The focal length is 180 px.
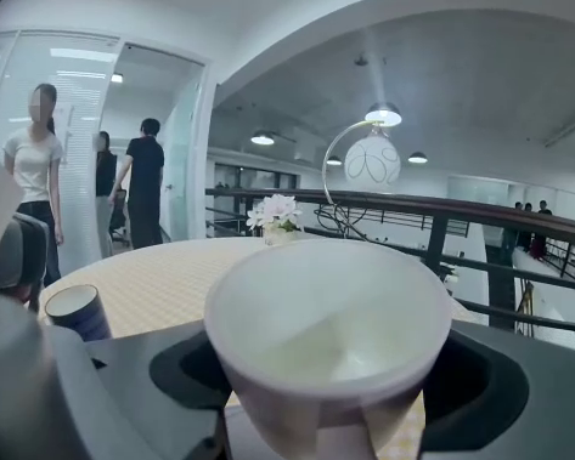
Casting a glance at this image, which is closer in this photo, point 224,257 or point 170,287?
point 170,287

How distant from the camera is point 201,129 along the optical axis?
169.0 centimetres

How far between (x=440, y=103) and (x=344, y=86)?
68.55 inches

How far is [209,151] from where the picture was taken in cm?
415.1

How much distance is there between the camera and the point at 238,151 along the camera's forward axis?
14.329 feet

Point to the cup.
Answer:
(328, 342)

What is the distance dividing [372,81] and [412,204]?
2.92m

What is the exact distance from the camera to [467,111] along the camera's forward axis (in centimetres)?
194.2

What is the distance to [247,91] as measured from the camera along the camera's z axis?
3.10 meters

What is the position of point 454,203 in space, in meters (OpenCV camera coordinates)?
(0.595, -0.101, 0.494)

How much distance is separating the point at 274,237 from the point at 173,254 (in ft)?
1.11

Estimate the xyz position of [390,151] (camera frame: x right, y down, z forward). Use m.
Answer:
(0.209, -0.169, 0.326)

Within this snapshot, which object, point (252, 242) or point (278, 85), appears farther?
point (278, 85)

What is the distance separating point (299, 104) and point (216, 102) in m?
1.98

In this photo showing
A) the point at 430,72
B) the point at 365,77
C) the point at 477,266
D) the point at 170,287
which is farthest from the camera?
the point at 365,77

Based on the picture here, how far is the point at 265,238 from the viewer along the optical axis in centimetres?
61.7

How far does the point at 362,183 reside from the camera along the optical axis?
0.36 metres

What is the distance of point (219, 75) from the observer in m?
1.64
